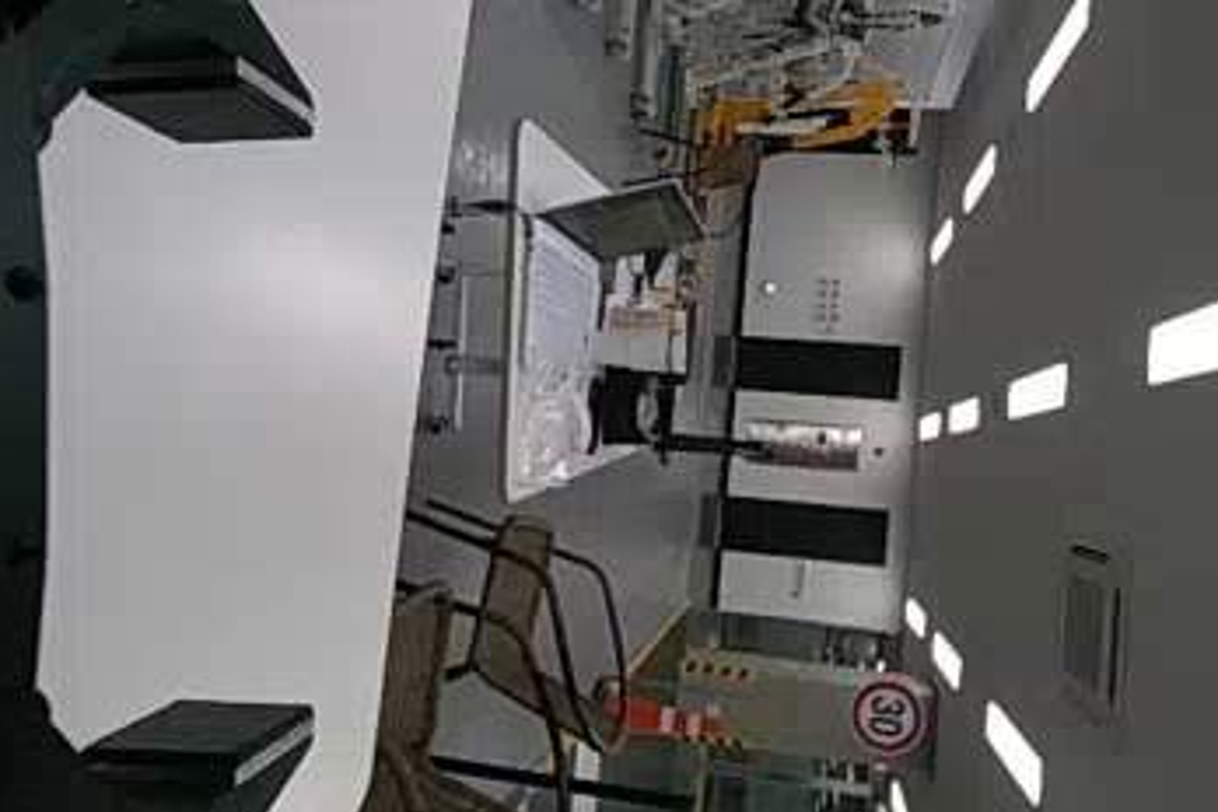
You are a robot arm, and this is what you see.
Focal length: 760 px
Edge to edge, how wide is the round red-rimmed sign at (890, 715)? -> 0.43 m
